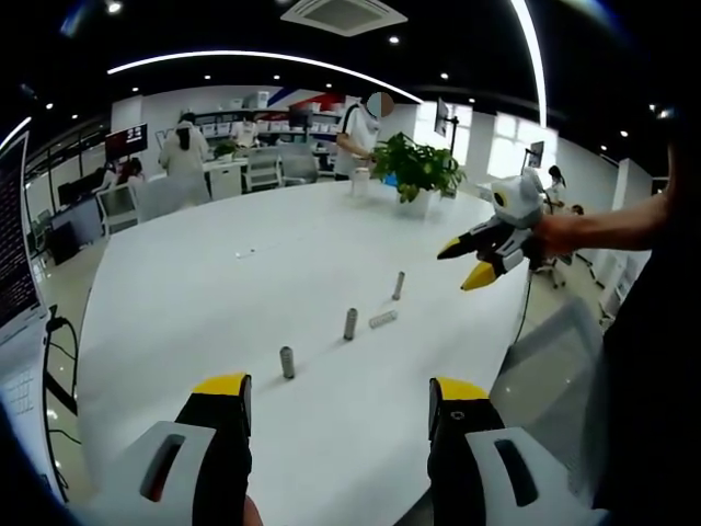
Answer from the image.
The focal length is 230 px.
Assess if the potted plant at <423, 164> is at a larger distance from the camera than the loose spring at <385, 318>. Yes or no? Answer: yes
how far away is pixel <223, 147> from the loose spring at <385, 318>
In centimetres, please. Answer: 367
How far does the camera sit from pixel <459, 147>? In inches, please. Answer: 175
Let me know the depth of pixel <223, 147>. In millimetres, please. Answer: 2811
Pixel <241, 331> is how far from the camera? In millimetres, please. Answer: 338
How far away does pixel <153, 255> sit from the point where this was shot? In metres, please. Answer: 0.50
